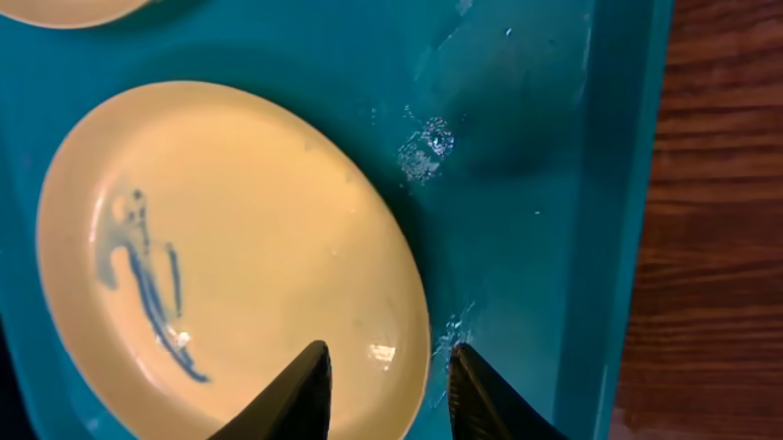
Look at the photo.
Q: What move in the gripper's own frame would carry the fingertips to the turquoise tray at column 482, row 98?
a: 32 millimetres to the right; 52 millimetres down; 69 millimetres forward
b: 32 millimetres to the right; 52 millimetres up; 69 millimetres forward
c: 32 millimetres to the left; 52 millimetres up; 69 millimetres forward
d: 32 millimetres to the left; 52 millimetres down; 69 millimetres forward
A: b
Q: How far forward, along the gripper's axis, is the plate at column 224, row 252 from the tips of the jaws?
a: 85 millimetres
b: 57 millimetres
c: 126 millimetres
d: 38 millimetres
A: a
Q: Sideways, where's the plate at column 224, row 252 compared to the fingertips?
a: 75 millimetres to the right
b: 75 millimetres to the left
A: b
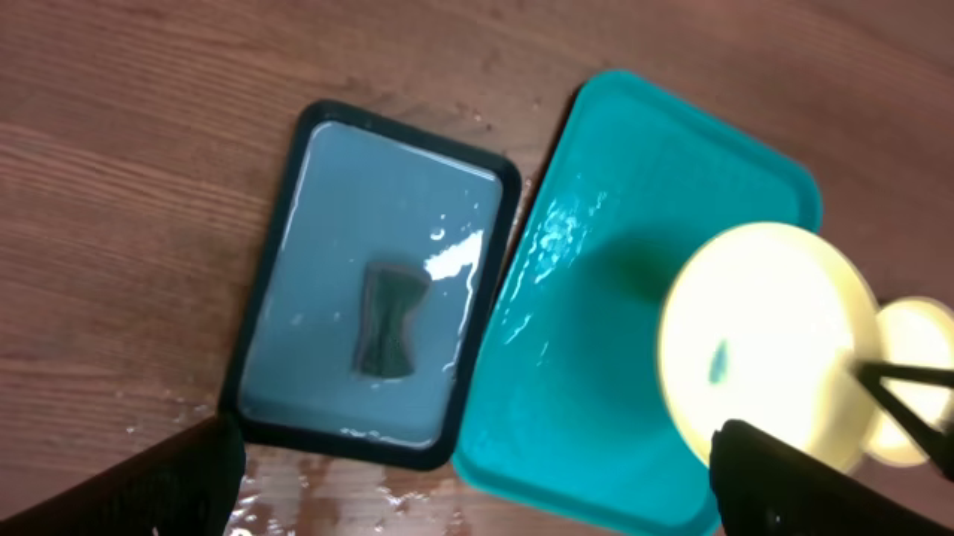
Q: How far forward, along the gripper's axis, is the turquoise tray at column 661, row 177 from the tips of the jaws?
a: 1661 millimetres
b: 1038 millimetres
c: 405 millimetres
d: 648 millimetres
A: c
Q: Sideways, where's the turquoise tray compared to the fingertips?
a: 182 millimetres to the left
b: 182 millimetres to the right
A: b
